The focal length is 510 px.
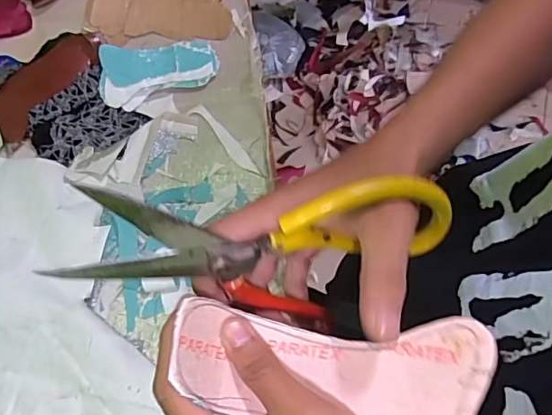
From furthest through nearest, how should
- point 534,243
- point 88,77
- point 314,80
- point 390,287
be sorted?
point 314,80
point 88,77
point 534,243
point 390,287

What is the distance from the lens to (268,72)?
1.573 m

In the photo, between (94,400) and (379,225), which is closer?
(379,225)

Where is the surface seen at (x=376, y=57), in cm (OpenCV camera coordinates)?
(31.8, -48.1, 169.9)

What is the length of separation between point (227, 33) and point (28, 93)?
1.037 feet

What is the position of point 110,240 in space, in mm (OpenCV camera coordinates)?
(-230, 46, 692)

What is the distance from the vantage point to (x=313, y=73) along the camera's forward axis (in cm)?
166.6

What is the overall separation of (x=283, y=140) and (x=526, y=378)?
134.9cm

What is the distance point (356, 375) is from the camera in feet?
0.838

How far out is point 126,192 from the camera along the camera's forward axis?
0.724m

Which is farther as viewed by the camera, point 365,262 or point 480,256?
point 480,256

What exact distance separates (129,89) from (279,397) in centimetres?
63.6

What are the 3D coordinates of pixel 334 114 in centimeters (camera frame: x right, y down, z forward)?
(17.8, -28.6, 161.7)

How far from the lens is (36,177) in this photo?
71.4 cm

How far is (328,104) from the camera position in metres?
1.637

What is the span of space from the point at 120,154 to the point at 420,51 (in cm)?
125.0

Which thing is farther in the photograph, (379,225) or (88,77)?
(88,77)

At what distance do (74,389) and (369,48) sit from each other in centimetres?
141.8

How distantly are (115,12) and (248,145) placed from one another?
0.300m

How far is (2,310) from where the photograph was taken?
632 millimetres

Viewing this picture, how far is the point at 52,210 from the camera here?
69.3 centimetres

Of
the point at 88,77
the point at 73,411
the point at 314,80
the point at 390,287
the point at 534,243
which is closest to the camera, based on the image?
the point at 390,287

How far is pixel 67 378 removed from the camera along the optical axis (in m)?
0.630
